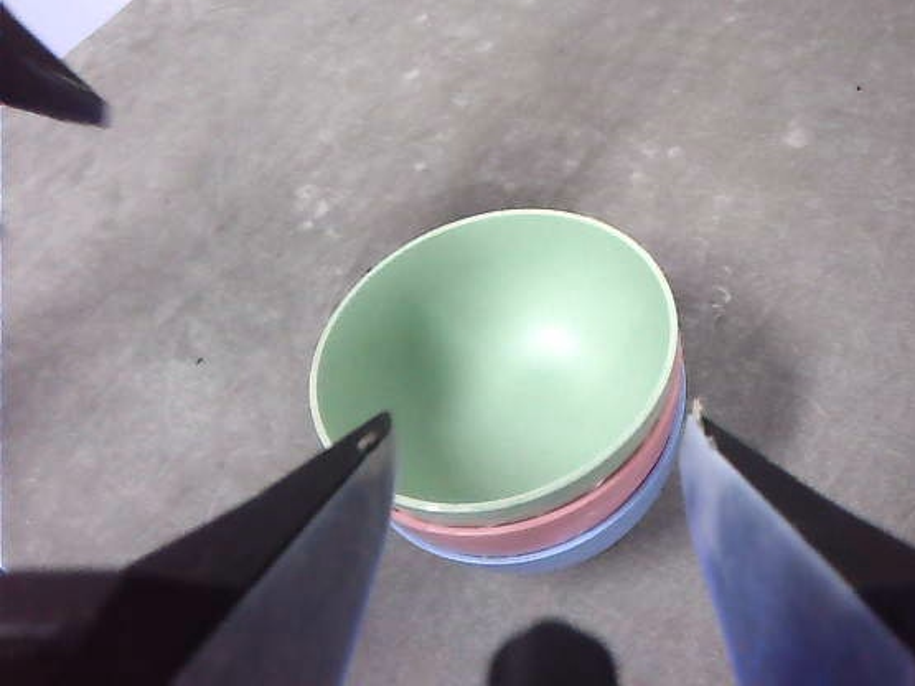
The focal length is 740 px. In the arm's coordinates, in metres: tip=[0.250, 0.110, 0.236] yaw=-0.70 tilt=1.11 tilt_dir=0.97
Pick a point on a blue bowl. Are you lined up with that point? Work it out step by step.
Blue bowl: pixel (599, 538)
Going straight down, the gripper lands: below the image
Error right in the image ≈ -0.006 m
Error up in the image ≈ 0.041 m
Image right, in the arm's axes = (cos(yaw), sin(yaw)) = (cos(-0.70), sin(-0.70)) = (0.765, -0.644)
Image up, in the arm's axes = (-sin(yaw), cos(yaw)) = (0.644, 0.765)
Move = error right × image right + error up × image up = -0.006 × (0.765, -0.644) + 0.041 × (0.644, 0.765) = (0.022, 0.035) m
New position = tip + move = (0.250, 0.110) + (0.022, 0.035) = (0.272, 0.145) m
Length of the move = √(0.022² + 0.035²) = 0.041 m
Lined up (within 0.02 m)? 0.041 ≥ 0.02, so no
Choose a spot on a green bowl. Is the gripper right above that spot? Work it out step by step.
Green bowl: pixel (511, 338)
Going straight down, the gripper lands: below the image
Error right in the image ≈ -0.045 m
Error up in the image ≈ 0.149 m
Image right, in the arm's axes = (cos(yaw), sin(yaw)) = (cos(-0.70), sin(-0.70)) = (0.765, -0.644)
Image up, in the arm's axes = (-sin(yaw), cos(yaw)) = (0.644, 0.765)
Move = error right × image right + error up × image up = -0.045 × (0.765, -0.644) + 0.149 × (0.644, 0.765) = (0.062, 0.143) m
New position = tip + move = (0.250, 0.110) + (0.062, 0.143) = (0.312, 0.253) m
Length of the move = √(0.062² + 0.143²) = 0.156 m
Lined up (within 0.02 m)? 0.156 ≥ 0.02, so no
